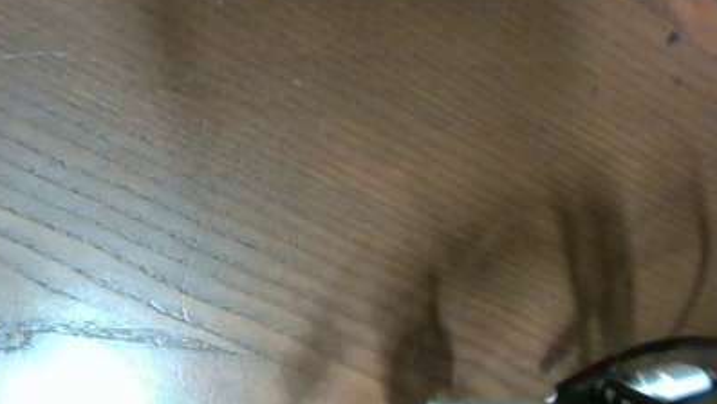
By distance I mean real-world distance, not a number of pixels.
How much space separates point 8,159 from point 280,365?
4.78 inches

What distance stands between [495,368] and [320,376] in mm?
76

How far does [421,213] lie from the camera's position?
0.22 meters

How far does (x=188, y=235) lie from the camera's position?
0.20 metres

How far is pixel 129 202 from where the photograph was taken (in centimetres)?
19.2

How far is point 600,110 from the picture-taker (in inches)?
9.22

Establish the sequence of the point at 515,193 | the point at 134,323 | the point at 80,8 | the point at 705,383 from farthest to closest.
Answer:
the point at 705,383, the point at 515,193, the point at 134,323, the point at 80,8

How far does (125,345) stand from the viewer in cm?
20.4

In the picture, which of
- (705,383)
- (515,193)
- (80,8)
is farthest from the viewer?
(705,383)

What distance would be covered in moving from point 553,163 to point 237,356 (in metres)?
0.14

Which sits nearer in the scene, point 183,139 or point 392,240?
point 183,139

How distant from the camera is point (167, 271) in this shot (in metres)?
0.20

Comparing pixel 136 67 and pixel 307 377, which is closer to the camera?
pixel 136 67

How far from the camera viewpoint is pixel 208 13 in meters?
0.18

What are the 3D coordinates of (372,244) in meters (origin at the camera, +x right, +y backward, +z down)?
(0.005, -0.222, 0.016)

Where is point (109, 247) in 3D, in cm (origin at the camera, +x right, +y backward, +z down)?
(-8.5, -19.3, 1.6)

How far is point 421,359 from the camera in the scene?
0.24 m

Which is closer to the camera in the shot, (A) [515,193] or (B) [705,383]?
(A) [515,193]

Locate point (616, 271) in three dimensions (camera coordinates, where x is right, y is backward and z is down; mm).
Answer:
(108, -257, 30)

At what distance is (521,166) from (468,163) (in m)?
0.02

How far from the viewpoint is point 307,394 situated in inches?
9.09

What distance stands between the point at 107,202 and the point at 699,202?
238mm
